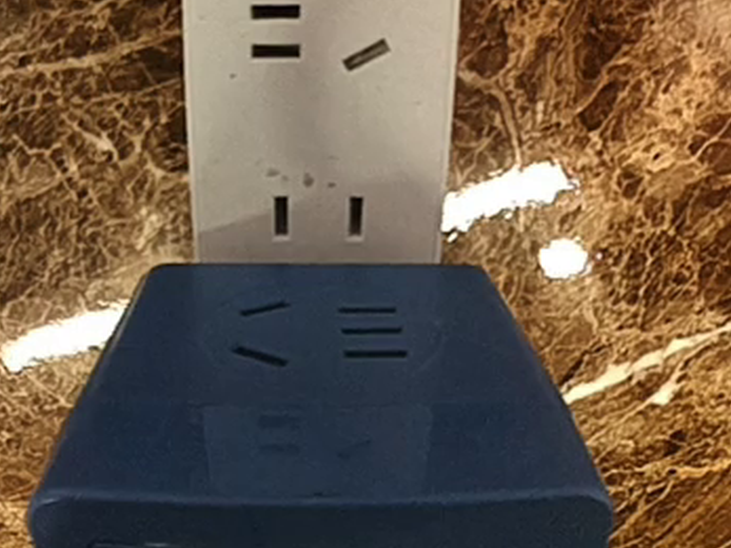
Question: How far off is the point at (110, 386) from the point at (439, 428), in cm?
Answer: 3.8 centimeters

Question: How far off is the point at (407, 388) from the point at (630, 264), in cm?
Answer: 10.3 centimeters

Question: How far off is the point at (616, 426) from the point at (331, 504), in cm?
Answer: 14.7 centimeters

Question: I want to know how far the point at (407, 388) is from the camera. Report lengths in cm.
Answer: 8.2 centimeters

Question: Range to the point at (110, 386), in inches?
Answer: 3.1 inches

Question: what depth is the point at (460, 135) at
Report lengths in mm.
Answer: 147 millimeters

